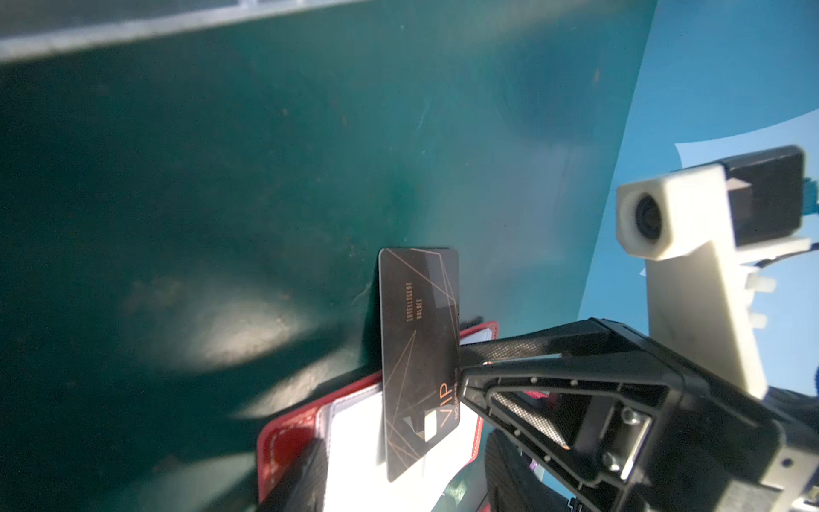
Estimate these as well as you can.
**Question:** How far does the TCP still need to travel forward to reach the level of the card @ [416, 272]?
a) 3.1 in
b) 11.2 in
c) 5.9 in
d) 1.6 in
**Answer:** d

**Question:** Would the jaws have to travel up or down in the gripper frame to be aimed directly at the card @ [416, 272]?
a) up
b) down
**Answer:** a

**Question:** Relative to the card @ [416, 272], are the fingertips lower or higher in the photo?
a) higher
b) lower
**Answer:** b

